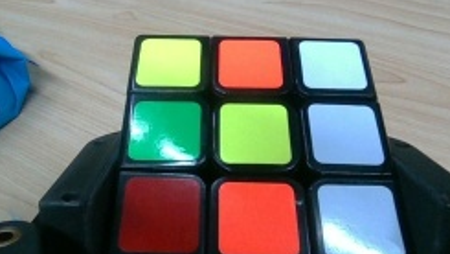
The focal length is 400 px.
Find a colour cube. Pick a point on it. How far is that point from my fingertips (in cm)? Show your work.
Where the fingertips would meet: pixel (236, 166), depth ~ 11.2 cm
Colour cube: pixel (258, 218), depth ~ 6.6 cm
Forward = object depth - fingertip depth = 6.6 - 11.2 = -4.6 cm
Right of the fingertips ~ 0.0 cm
Down from the fingertips ~ 0.6 cm
Straight-line distance = sqrt(forward**2 + right**2 + down**2) = sqrt((-4.6)**2 + 0.0**2 + 0.6**2) = 4.6 cm
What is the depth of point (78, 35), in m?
0.298
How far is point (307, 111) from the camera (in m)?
0.077
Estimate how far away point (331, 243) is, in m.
0.064
